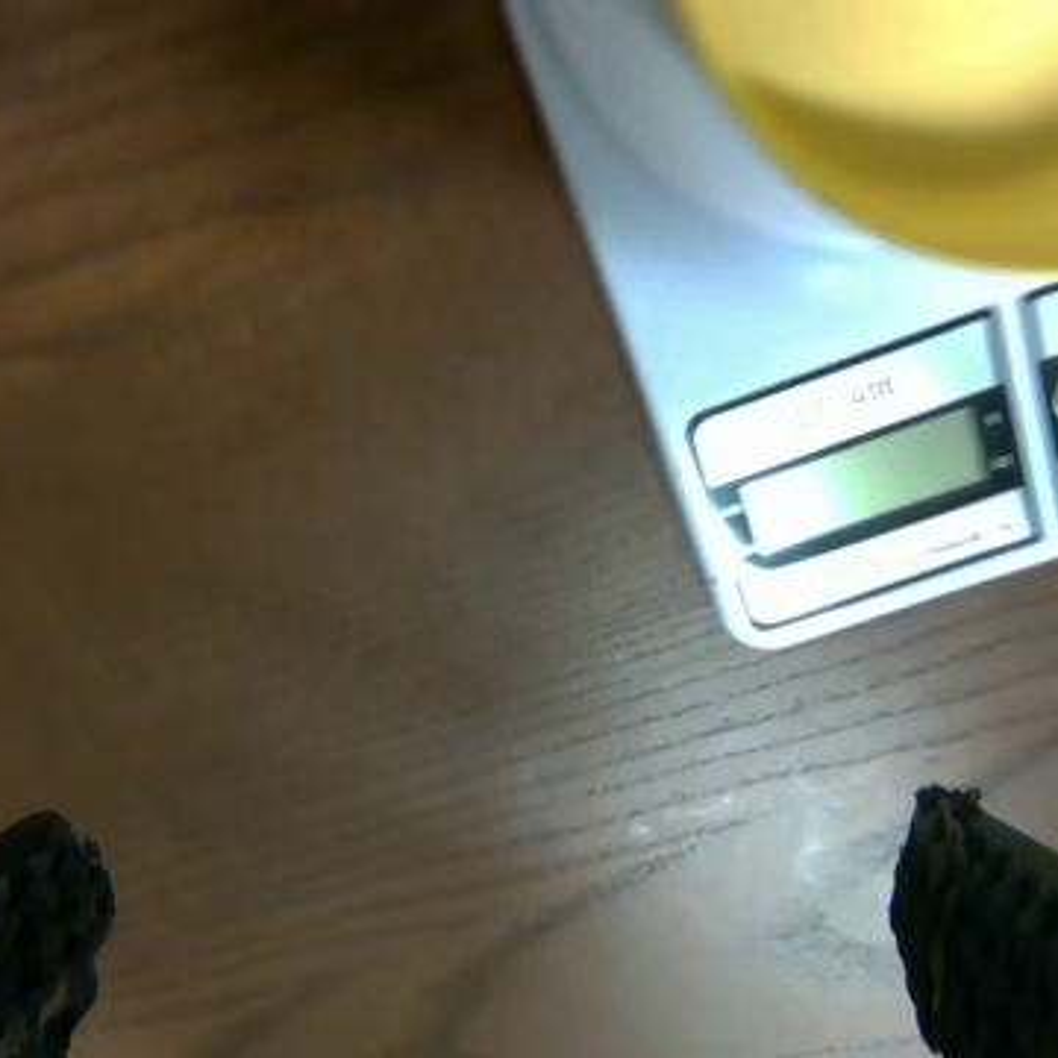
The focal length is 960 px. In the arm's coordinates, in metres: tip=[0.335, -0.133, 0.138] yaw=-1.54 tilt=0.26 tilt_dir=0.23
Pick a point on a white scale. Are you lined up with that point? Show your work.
White scale: at (936, 424)
Going straight down, the gripper lands at: (529, 551)
Offset right in the picture ≈ 0.088 m
Offset up in the picture ≈ 0.034 m
Picture right, in the arm's axes = (cos(yaw), sin(yaw)) = (cos(-1.54), sin(-1.54)) = (0.031, -1.000)
Picture up, in the arm's axes = (-sin(yaw), cos(yaw)) = (1.000, 0.031)
Move = offset right * picture right + offset up * picture up = 0.088 * (0.031, -1.000) + 0.034 * (1.000, 0.031) = (0.037, -0.087) m
Target = tip + move = (0.335, -0.133) + (0.037, -0.087) = (0.372, -0.220) m
Distance to move = sqrt(0.037^2 + (-0.087)^2) = 0.095 m
Lined up (within 0.02 m)? 0.095 >= 0.02, so no
